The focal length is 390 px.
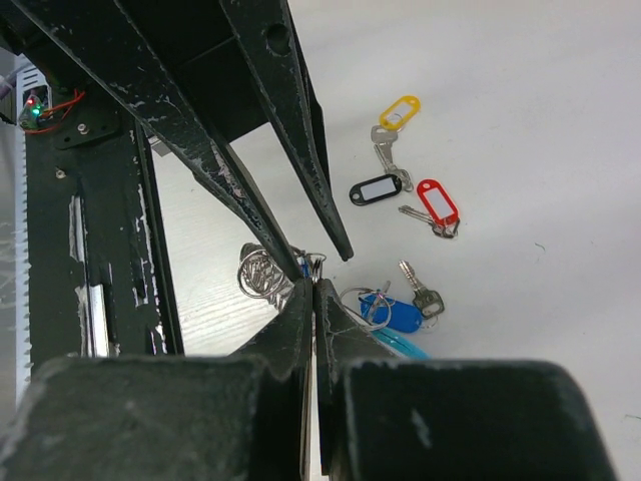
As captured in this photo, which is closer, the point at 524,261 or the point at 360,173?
the point at 524,261

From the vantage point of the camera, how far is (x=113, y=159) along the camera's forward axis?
0.392 m

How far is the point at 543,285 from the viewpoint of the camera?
1.009 feet

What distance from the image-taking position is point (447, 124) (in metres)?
0.371

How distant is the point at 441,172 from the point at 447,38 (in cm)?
16.6

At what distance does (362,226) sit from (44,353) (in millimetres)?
287

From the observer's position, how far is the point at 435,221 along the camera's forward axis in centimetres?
33.4

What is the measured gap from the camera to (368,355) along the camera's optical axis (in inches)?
3.09

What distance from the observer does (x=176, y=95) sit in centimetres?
12.0

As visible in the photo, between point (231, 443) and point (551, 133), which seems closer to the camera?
point (231, 443)

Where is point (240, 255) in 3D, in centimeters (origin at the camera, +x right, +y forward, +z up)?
(-6.9, 34.0, -1.1)

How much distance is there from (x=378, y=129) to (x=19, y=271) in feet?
1.176

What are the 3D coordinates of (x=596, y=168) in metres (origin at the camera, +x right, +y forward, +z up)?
(0.242, 0.340, 0.064)

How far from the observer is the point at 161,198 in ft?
1.223

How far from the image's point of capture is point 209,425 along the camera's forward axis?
3.1 cm

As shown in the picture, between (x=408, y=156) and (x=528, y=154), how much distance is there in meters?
0.107

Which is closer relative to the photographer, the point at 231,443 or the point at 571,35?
the point at 231,443

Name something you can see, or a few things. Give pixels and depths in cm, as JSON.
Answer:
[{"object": "yellow tag", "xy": [399, 112], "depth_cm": 38.0}, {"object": "black tag", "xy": [379, 189], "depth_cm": 35.0}, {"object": "blue-tagged key", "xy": [396, 313], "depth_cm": 30.7}, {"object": "red tag", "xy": [438, 200], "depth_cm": 34.0}]
